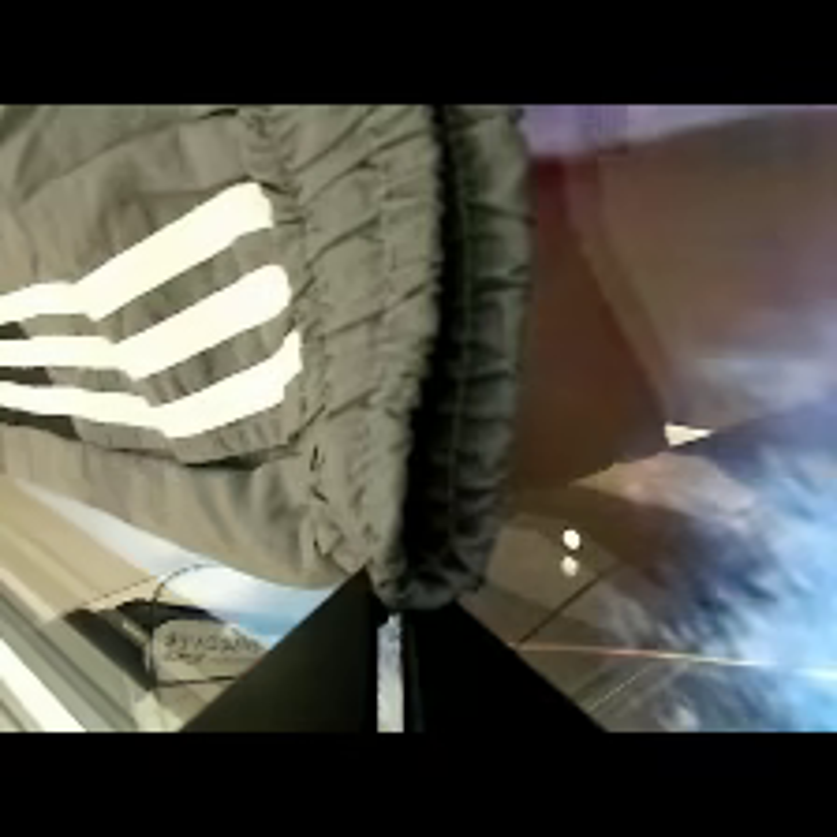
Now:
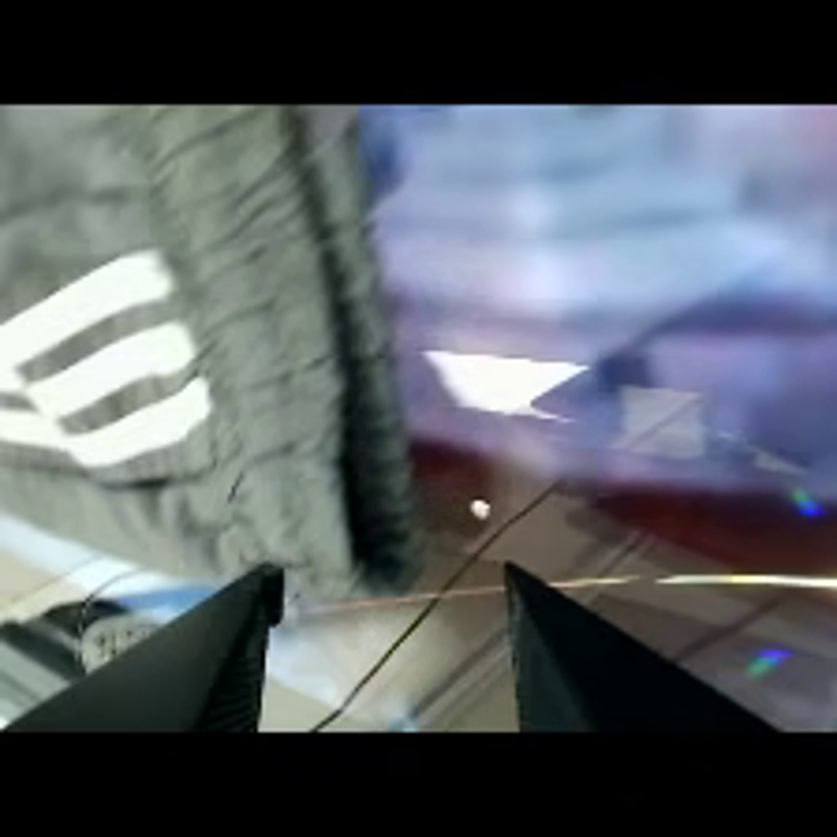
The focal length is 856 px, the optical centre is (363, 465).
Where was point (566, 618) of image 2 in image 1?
on the gripper
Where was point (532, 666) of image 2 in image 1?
on the gripper
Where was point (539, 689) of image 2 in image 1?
on the gripper
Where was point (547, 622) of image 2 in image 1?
on the gripper
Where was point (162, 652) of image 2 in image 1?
on the gripper
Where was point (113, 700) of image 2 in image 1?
on the gripper
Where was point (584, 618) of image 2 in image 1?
on the gripper
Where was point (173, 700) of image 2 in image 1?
on the gripper
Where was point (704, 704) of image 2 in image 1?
on the gripper
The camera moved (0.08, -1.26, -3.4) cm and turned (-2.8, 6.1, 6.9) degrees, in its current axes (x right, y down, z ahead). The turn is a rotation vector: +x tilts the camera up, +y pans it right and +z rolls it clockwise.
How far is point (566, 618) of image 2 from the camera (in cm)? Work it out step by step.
In image 1: it moves with the camera, so can't triangulate
Estimated depth ≈ 17.4 cm
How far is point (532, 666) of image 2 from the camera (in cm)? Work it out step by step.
In image 1: it moves with the camera, so can't triangulate
Estimated depth ≈ 18.6 cm
